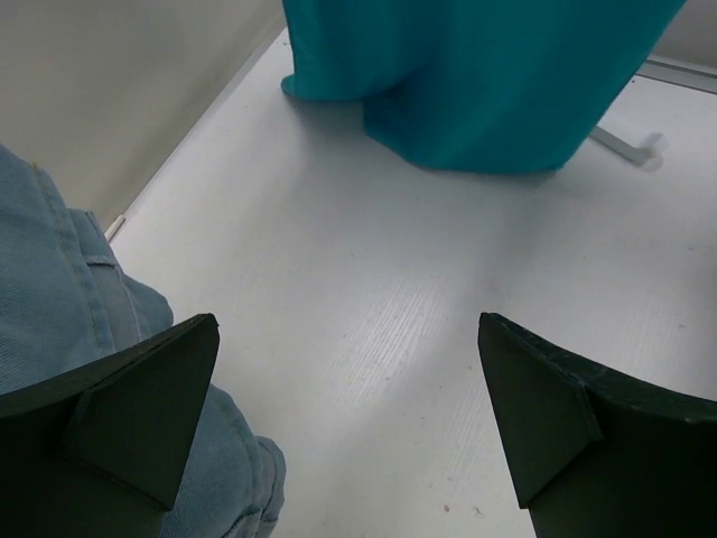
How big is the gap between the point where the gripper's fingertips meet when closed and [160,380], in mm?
61

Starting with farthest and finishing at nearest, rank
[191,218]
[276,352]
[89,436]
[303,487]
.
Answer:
1. [191,218]
2. [276,352]
3. [303,487]
4. [89,436]

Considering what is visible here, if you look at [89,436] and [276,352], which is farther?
[276,352]

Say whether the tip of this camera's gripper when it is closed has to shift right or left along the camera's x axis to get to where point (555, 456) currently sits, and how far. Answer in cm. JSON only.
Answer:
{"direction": "right", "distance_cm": 4.6}

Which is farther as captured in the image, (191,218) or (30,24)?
(191,218)

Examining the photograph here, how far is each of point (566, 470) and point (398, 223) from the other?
1.432 feet

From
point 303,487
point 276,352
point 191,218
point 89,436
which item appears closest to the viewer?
point 89,436

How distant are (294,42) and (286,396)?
391 millimetres

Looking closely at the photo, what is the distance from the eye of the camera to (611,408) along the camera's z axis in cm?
7.1

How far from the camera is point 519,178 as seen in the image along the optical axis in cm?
51.7

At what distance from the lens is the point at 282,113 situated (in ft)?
1.98

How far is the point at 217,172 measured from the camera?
0.58 metres

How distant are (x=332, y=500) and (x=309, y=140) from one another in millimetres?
426

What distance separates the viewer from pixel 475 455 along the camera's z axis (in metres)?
0.40

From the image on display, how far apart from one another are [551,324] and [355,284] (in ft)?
0.68

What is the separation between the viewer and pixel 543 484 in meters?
0.10

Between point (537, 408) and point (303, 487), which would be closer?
point (537, 408)

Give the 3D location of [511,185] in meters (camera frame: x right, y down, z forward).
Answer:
(0.176, -0.106, 0.515)

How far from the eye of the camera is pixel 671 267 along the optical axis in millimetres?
452

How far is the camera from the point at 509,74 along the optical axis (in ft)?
1.31

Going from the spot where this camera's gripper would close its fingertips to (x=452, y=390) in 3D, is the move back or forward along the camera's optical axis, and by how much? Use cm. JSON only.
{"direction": "forward", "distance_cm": 28.0}

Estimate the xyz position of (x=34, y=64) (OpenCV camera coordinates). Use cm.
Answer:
(-33.0, -21.2, 43.7)

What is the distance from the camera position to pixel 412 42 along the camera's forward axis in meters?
0.43

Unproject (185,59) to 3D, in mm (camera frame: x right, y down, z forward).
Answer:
(-239, -292, 589)

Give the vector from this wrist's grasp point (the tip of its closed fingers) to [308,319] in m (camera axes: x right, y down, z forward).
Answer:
(-0.052, 0.032, 0.327)

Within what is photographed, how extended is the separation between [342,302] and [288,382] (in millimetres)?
102

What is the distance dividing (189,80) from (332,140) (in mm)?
228
